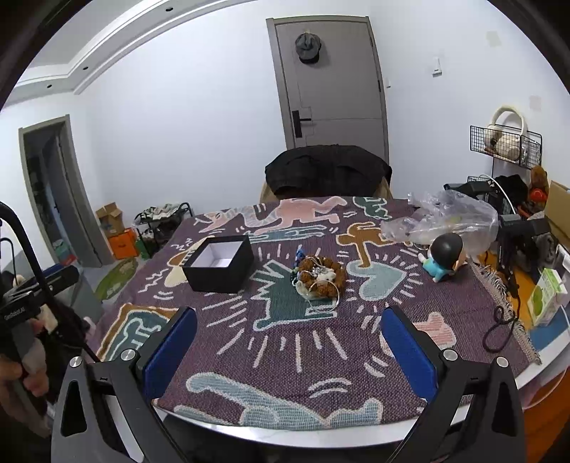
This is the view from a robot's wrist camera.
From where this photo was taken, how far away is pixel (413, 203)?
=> 48.0 centimetres
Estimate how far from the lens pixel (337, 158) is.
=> 80.5 centimetres
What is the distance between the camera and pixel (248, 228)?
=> 61.8 centimetres
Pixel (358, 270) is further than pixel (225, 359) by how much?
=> 12.6 centimetres
